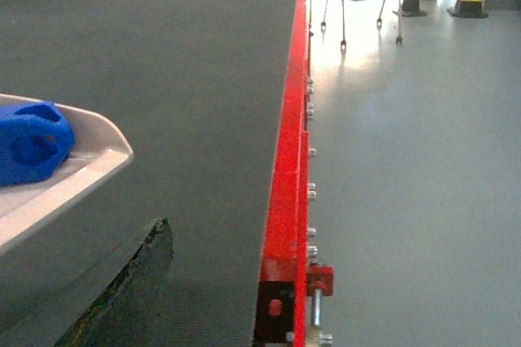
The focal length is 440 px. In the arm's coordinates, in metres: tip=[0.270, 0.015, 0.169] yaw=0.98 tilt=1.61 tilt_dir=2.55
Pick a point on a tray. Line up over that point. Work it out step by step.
Tray: pixel (37, 187)
Going straight down, the gripper lands: below the image
Gap right in the image ≈ -0.188 m
Gap up in the image ≈ 0.152 m
Image right, in the arm's axes = (cos(yaw), sin(yaw)) = (cos(0.98), sin(0.98)) = (0.557, 0.830)
Image up, in the arm's axes = (-sin(yaw), cos(yaw)) = (-0.830, 0.557)
Move = gap right · image right + gap up · image up = -0.188 · (0.557, 0.830) + 0.152 · (-0.830, 0.557) = (-0.231, -0.071) m
Goal = tip + move = (0.270, 0.015) + (-0.231, -0.071) = (0.039, -0.056) m
Length of the move = √((-0.231)² + (-0.071)²) = 0.242 m
Lined up before moving (within 0.02 m)? 0.242 ≥ 0.02, so no
